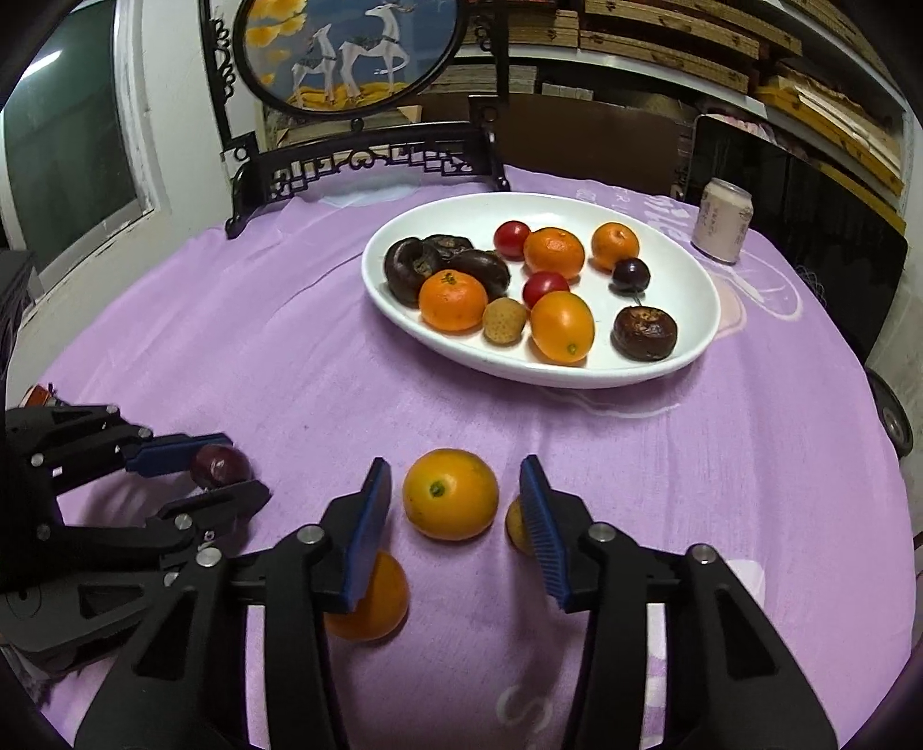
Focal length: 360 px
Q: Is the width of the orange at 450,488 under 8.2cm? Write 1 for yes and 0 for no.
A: 1
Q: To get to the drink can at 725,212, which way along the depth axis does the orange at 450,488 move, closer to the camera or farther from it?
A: farther
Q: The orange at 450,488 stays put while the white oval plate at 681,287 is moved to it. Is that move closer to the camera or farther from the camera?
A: closer
